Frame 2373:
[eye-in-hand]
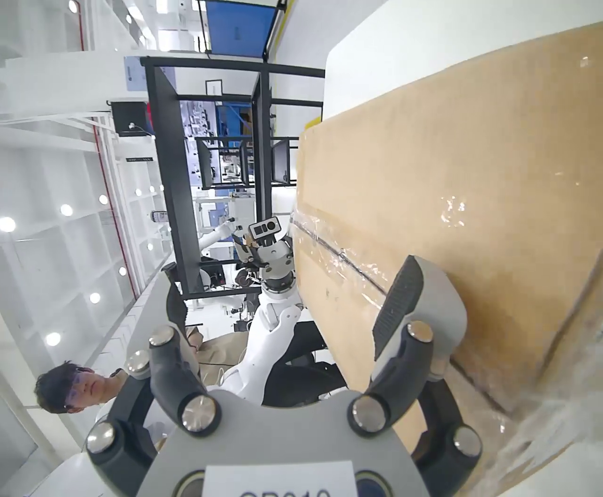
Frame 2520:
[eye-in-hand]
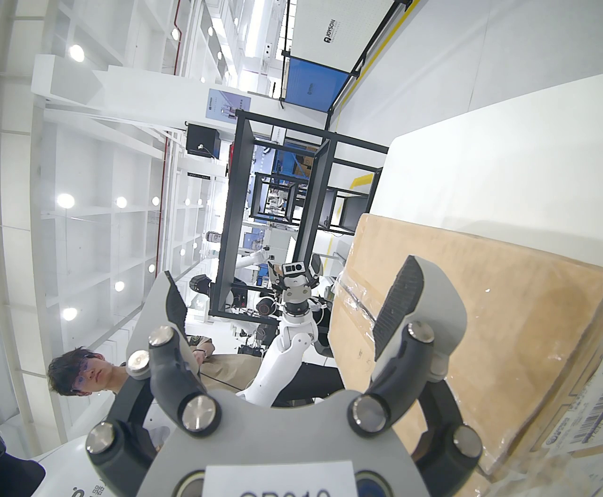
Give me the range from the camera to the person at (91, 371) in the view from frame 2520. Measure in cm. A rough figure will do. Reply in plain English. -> About 82 centimeters.
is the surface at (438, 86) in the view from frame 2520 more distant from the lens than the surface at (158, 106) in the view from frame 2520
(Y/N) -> N
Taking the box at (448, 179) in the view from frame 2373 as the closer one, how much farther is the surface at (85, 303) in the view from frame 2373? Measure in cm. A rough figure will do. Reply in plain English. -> The surface at (85, 303) in the view from frame 2373 is 374 centimeters farther back.
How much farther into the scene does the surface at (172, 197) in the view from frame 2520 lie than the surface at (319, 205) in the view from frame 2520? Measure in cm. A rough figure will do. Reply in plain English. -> By about 425 centimeters.
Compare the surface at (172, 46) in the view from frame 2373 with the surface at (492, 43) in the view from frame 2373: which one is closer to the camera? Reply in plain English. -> That's the surface at (492, 43) in the view from frame 2373.
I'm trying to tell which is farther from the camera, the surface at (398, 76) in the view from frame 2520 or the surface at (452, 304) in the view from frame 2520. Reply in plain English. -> The surface at (398, 76) in the view from frame 2520 lies farther out.
